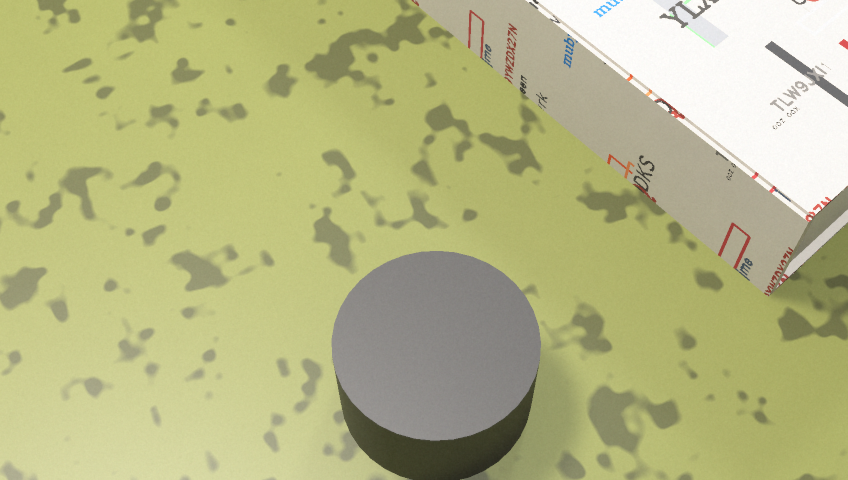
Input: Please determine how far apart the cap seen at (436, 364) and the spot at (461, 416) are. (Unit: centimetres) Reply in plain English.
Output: Just about 1.1 cm.
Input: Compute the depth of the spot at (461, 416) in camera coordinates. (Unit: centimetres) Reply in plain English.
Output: Roughly 19.8 cm.
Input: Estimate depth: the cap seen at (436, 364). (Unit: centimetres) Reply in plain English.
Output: 20.3 cm from the camera.
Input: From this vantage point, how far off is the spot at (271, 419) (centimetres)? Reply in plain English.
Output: 22.3 cm from the camera.
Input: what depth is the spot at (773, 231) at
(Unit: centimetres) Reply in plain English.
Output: I'd estimate 22.0 cm.
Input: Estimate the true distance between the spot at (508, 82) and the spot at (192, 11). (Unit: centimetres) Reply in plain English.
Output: ~8.1 cm
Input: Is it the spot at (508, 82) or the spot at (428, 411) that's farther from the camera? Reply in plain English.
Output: The spot at (508, 82).
